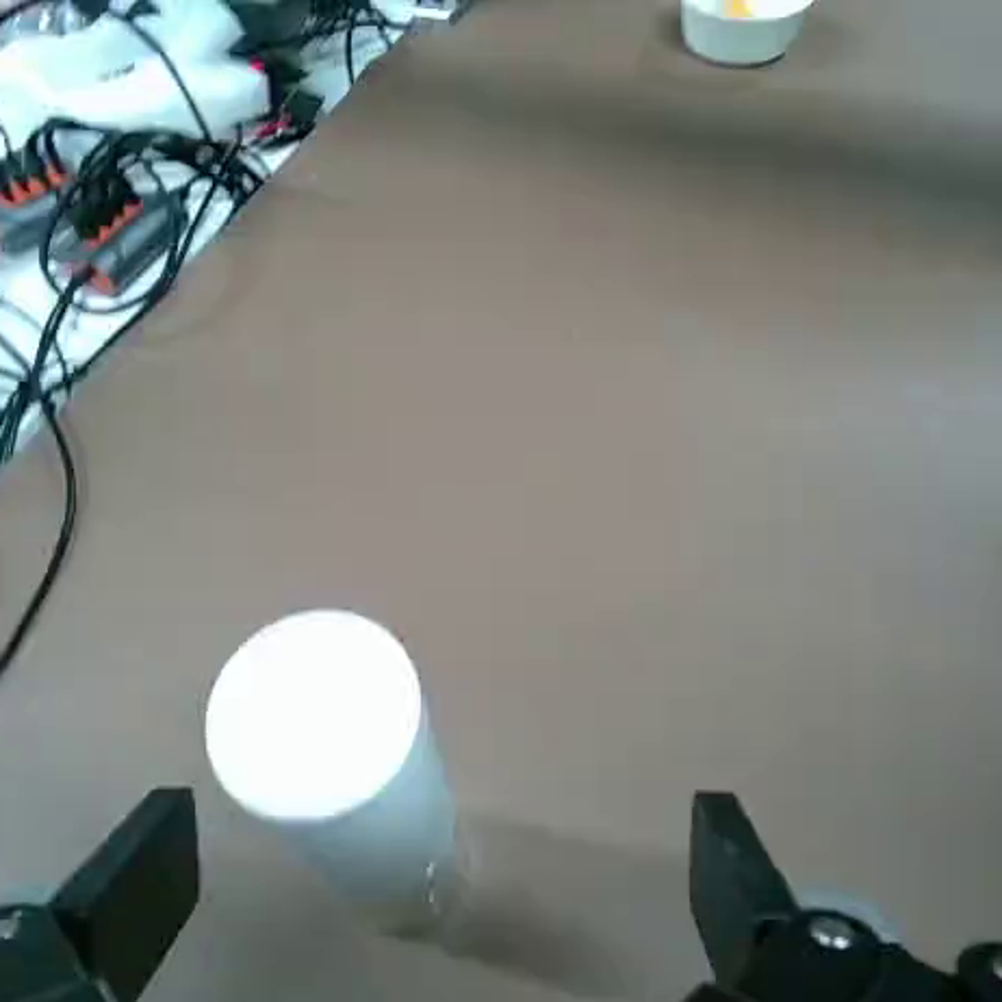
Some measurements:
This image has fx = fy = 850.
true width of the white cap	5.9 cm
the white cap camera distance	23.0 cm
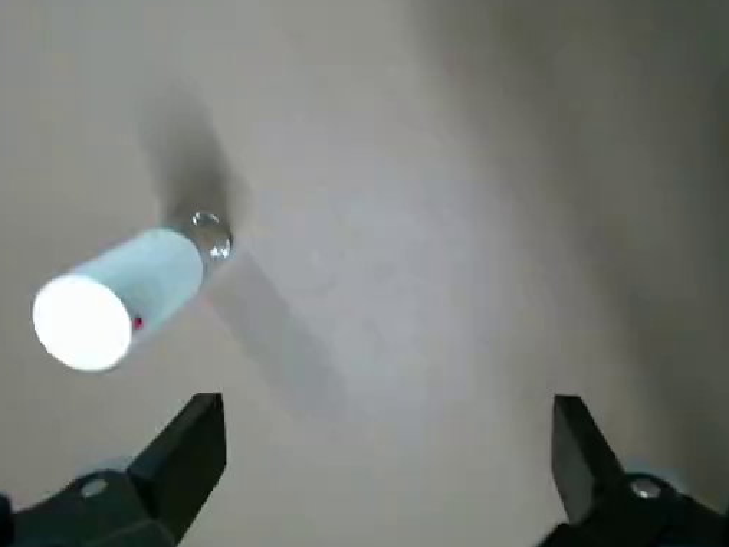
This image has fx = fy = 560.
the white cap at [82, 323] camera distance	33.4 cm
